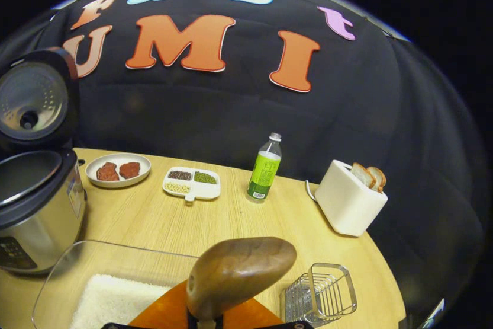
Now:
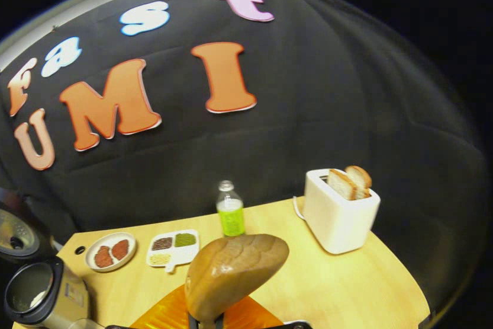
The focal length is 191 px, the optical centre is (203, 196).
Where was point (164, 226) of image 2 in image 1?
[182, 162]
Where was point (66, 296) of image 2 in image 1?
[67, 195]
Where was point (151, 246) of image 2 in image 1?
[168, 175]
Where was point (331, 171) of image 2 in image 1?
[355, 164]
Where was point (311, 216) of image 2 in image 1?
[323, 198]
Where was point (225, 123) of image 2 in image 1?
[277, 95]
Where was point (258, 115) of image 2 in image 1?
[306, 101]
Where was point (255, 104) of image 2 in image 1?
[309, 91]
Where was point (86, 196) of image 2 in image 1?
[109, 114]
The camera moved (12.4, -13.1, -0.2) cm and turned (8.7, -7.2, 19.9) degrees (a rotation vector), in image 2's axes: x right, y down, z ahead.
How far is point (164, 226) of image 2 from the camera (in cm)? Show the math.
Same point in image 1: (182, 162)
Lens distortion: too large to triangulate
Depth by eye ≈ 70.1 cm
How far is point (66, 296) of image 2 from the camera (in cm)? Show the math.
Same point in image 1: (67, 195)
Lens distortion: too large to triangulate
Depth by eye ≈ 26.3 cm
